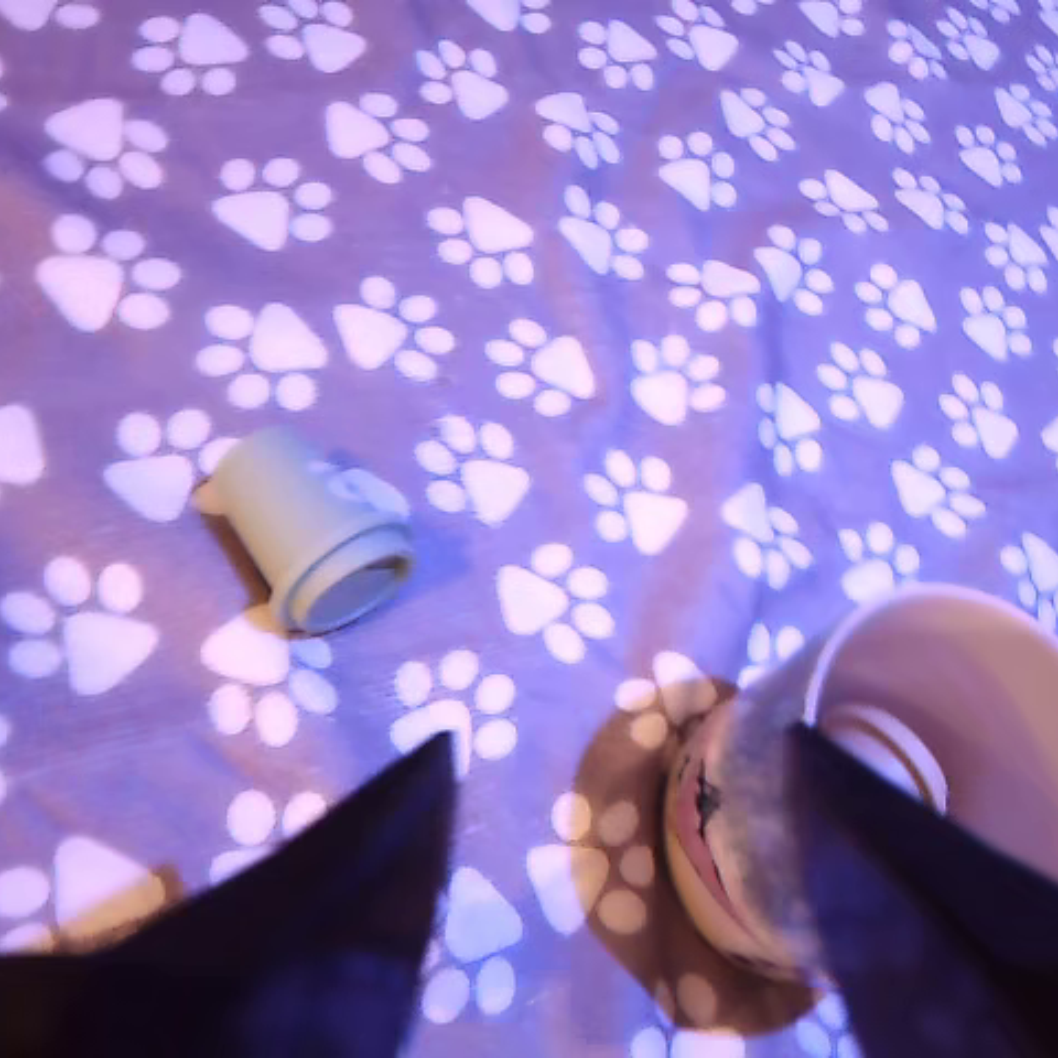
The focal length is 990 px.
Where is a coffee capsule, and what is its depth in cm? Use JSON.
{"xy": [311, 530], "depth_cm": 22.1}
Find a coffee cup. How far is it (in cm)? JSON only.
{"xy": [968, 759], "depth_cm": 24.4}
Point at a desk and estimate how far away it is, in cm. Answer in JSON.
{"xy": [1015, 265], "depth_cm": 39.0}
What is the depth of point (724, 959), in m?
0.241
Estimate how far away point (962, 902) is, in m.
0.082
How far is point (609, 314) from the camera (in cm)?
31.0
